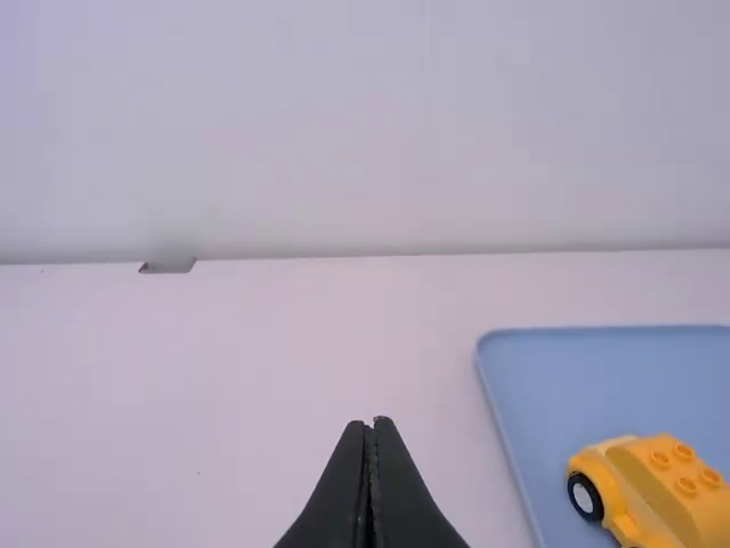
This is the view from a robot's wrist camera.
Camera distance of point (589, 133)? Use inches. 20.9 inches
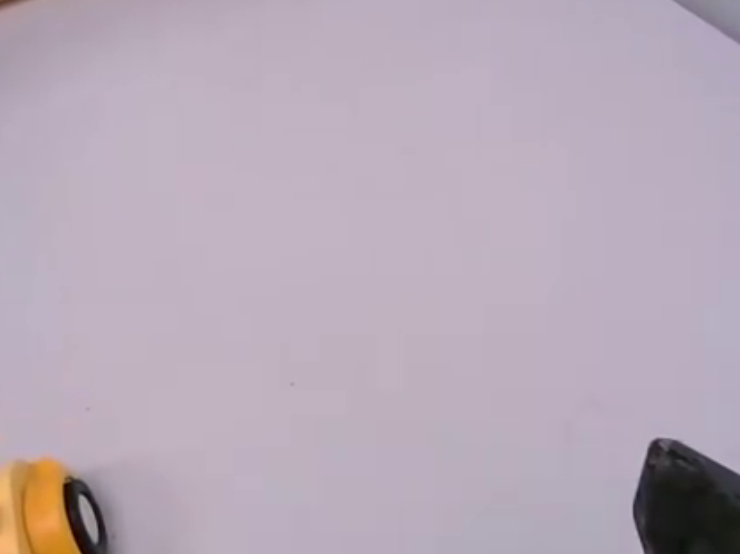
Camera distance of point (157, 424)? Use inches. 10.0 inches
